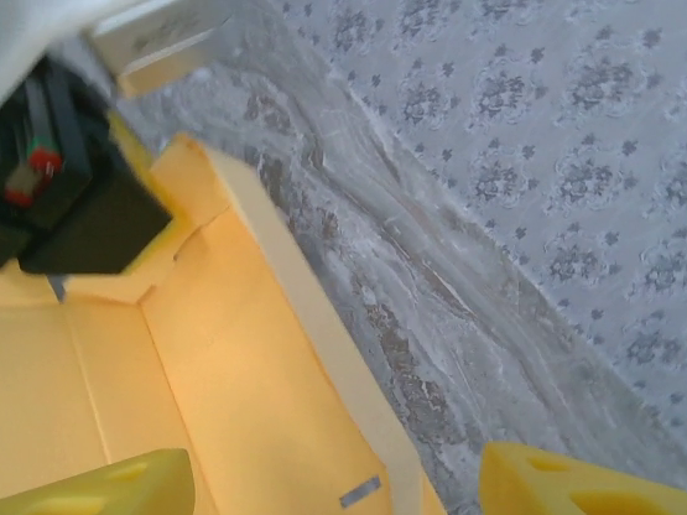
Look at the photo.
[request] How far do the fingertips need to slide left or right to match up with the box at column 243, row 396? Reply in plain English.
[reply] Best guess: 1.6 in to the left.
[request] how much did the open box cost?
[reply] i can't tell the box's price from a photo.
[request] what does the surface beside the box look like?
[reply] grey, streaky marble-like pattern
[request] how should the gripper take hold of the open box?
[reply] gently pinch one thin side wall
